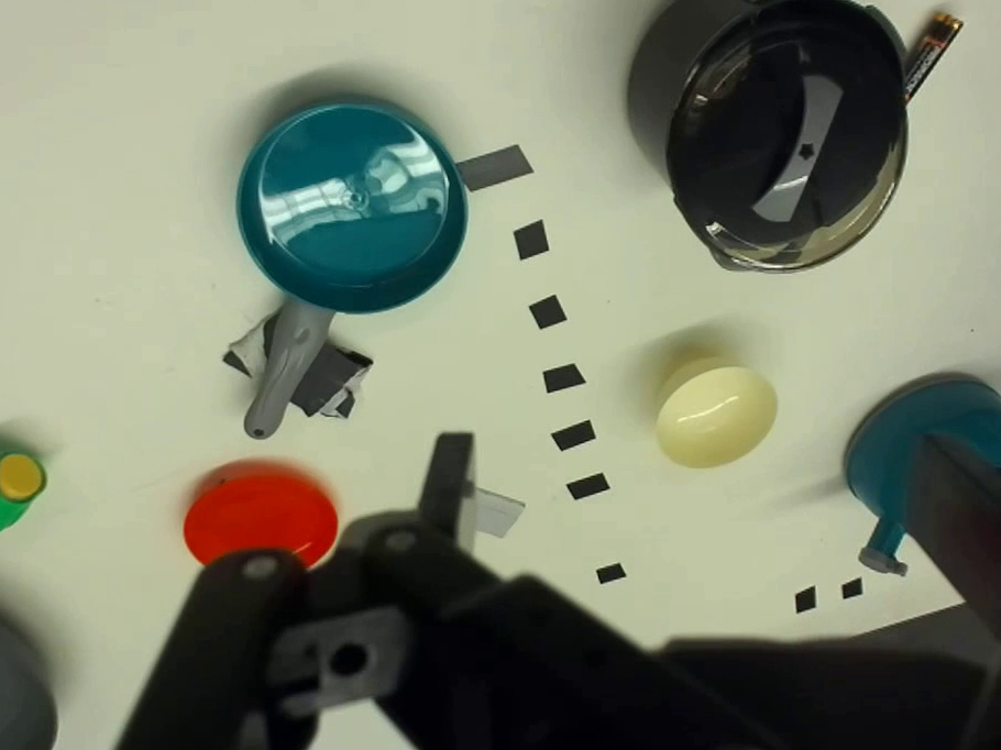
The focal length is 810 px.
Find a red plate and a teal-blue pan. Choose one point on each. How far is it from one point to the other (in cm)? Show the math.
Red plate: pixel (260, 513), depth ≈ 51.7 cm
Teal-blue pan: pixel (353, 205), depth ≈ 42.4 cm
Offset across the image ≈ 19.7 cm
Depth offset = 51.7 - 42.4 = 9.3 cm
Total distance = √(offset across the image² + depth offset²) = √(19.7² + 9.3²) = 21.8 cm
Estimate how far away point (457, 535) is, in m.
0.125
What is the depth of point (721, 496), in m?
0.601
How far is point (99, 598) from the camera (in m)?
0.551
